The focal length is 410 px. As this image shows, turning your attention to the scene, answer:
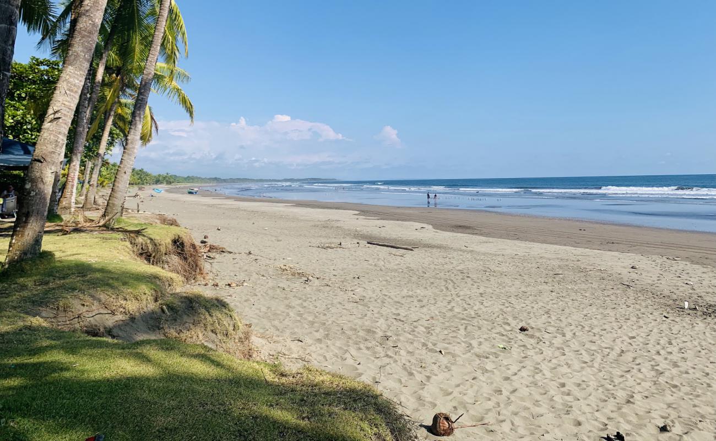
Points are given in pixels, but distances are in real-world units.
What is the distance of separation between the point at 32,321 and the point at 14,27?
9.87ft

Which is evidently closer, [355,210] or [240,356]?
[240,356]

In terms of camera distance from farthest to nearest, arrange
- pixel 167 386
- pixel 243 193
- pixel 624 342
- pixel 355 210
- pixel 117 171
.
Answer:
1. pixel 243 193
2. pixel 355 210
3. pixel 117 171
4. pixel 624 342
5. pixel 167 386

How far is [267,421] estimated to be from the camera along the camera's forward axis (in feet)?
9.10

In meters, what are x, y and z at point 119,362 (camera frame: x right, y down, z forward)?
(-1.85, 1.10, 3.18)

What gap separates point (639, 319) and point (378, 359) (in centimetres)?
536

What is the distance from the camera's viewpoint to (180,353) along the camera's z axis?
144 inches

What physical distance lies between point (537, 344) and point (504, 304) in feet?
6.73

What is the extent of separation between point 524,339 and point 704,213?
1171 inches

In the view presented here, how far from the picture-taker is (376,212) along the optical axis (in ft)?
98.8

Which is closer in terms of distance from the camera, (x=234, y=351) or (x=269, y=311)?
(x=234, y=351)

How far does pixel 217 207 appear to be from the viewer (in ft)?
108

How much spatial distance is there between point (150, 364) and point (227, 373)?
61 centimetres

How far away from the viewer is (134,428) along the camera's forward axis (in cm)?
240

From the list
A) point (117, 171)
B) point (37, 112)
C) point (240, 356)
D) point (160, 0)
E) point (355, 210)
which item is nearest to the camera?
point (240, 356)

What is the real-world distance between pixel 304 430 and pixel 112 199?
854 cm

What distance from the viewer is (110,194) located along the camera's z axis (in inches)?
381

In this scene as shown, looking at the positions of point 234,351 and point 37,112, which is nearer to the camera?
point 234,351

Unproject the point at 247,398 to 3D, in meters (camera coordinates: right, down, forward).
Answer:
(-0.82, 1.32, 3.03)

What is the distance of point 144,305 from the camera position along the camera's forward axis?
197 inches

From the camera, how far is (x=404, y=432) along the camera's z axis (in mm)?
3301

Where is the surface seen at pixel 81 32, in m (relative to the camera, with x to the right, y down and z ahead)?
(-4.01, -2.73, 5.95)

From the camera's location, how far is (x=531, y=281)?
33.9 feet
